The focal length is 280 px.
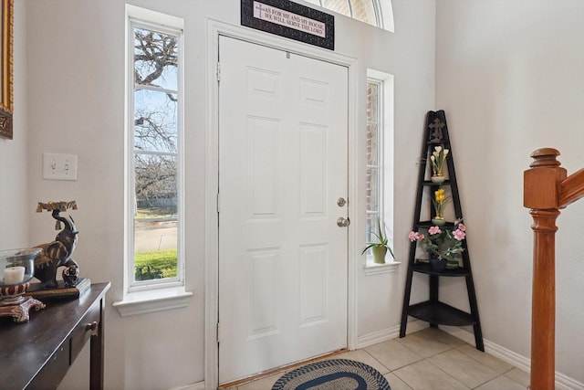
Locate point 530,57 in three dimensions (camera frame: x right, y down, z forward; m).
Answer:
(1.56, -0.90, 1.82)

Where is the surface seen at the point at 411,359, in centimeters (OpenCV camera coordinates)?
(84, 115, 195)

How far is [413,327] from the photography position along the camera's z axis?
2.33m

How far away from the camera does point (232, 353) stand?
66.2 inches

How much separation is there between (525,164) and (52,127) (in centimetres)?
271

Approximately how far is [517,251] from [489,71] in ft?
4.26

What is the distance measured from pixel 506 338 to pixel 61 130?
296 cm

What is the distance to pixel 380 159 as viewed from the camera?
233cm

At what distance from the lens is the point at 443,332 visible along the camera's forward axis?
233 centimetres

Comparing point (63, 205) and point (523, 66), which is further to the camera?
point (523, 66)

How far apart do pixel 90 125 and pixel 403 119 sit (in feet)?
6.94

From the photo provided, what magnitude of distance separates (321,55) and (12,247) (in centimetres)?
194

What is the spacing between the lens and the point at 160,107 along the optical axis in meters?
1.61

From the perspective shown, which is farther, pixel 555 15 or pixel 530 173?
pixel 555 15

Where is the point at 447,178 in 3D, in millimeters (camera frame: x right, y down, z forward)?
(1268, -134, 2279)

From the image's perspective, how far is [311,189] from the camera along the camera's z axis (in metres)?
1.92

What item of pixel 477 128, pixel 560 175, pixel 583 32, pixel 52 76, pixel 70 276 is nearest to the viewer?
pixel 560 175

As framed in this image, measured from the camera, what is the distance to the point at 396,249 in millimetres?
2254

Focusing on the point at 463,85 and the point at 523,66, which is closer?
the point at 523,66

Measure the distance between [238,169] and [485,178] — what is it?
1.79 m

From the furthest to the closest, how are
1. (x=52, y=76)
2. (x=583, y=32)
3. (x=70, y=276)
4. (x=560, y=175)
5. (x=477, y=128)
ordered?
1. (x=477, y=128)
2. (x=583, y=32)
3. (x=52, y=76)
4. (x=70, y=276)
5. (x=560, y=175)

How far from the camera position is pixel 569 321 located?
5.41ft

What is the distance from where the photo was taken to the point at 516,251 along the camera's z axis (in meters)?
1.89
